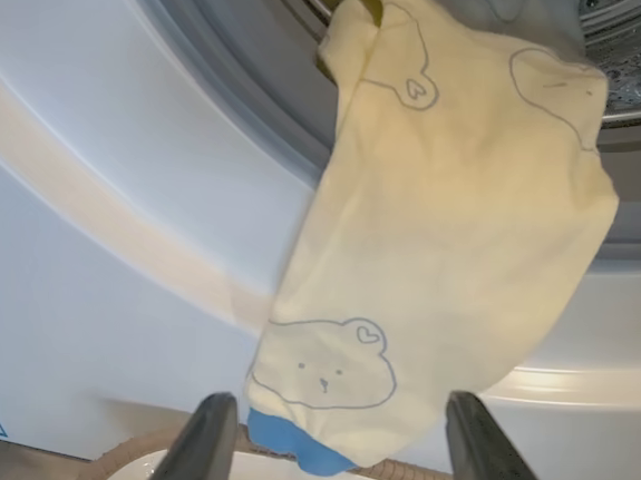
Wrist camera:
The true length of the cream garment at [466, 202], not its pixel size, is 19 cm.
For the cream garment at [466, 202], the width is 10 cm.
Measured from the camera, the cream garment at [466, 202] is 19 cm away.
